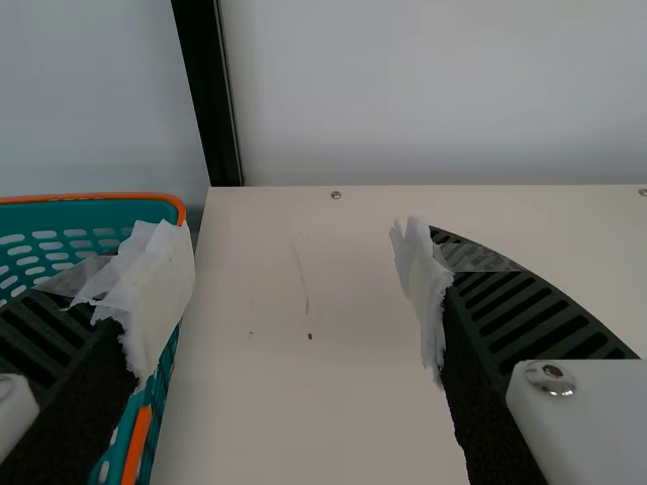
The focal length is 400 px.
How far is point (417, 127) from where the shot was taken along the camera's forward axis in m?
0.546

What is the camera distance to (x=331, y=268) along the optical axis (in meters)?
0.452

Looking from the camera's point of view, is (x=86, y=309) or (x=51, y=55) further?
(x=51, y=55)

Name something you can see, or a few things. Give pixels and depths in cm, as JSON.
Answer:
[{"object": "teal basket", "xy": [96, 215], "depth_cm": 46.2}]

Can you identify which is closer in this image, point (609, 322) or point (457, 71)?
point (609, 322)

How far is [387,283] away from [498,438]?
1.239 ft

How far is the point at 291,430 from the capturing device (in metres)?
0.338

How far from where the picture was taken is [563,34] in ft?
1.534

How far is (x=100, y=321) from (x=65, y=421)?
0.021m

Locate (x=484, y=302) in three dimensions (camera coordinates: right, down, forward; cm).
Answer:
(3.5, 1.5, 8.6)

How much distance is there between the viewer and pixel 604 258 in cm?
48.1

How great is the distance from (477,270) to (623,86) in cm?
59.1

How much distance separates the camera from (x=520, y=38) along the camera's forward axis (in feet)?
1.540

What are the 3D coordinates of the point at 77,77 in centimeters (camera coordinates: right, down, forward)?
(-30.1, -19.4, 47.6)

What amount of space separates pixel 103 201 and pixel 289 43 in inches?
11.13

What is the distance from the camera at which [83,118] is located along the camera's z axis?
0.514 meters

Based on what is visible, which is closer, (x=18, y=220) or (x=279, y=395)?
(x=279, y=395)

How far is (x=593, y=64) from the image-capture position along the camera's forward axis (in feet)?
1.619
